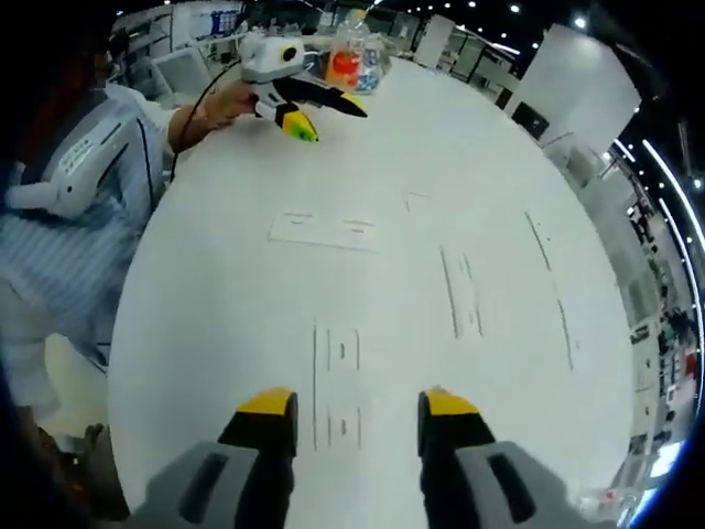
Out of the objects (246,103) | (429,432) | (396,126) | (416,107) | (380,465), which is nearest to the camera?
(429,432)

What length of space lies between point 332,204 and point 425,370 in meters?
0.193

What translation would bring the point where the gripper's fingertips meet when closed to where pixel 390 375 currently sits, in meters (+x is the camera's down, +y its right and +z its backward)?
(0.021, 0.018, -0.052)

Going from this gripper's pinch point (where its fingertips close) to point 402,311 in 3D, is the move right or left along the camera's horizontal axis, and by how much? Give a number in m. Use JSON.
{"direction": "right", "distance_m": 0.032}

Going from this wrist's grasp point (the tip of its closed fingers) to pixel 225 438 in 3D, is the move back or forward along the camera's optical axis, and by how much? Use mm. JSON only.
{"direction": "back", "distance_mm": 68}

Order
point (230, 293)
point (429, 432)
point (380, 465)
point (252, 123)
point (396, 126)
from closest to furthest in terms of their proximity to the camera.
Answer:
point (429, 432) → point (380, 465) → point (230, 293) → point (252, 123) → point (396, 126)

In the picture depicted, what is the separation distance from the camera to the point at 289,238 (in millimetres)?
215

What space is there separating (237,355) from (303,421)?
0.073 metres

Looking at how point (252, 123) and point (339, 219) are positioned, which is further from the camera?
point (252, 123)

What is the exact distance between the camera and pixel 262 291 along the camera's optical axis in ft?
0.616

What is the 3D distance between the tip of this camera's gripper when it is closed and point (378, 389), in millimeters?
55

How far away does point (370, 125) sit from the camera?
0.354 m

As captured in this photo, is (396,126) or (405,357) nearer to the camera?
(405,357)

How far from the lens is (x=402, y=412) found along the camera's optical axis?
167 mm

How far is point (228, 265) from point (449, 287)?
219 millimetres

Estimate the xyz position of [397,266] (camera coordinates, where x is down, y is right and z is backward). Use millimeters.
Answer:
(-16, 41, -226)

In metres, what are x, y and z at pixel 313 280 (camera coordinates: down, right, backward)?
(-0.002, -0.036, -0.202)

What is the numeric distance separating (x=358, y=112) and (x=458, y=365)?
1.062 ft

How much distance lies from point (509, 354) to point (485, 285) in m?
0.085

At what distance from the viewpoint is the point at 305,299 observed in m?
0.193

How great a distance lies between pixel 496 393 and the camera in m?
0.187

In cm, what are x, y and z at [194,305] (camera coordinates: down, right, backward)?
(2.0, -14.0, -16.8)

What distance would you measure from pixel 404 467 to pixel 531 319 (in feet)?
0.772

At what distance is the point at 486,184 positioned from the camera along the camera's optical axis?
0.348 m

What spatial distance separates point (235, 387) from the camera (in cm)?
15.0

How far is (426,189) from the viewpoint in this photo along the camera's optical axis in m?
0.293

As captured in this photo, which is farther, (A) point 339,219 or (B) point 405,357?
(A) point 339,219
